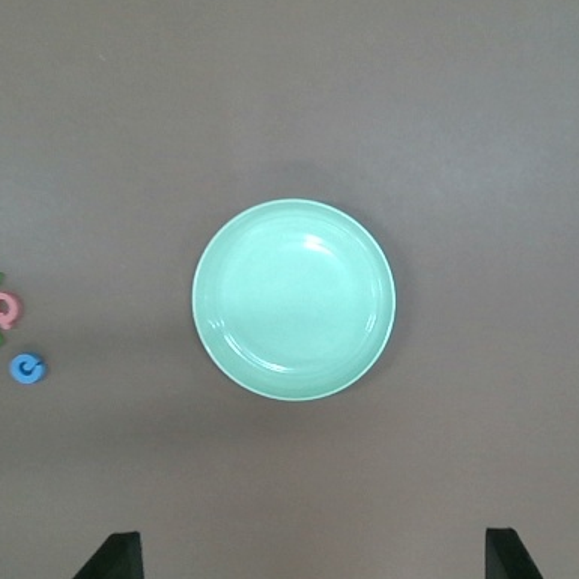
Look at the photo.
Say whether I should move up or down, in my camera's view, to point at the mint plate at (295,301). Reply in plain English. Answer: Up, in its own frame.
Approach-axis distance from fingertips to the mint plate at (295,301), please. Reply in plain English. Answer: About 43.4 cm, forward only.
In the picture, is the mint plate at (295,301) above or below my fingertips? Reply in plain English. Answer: The mint plate at (295,301) appears above the fingertips in the picture.
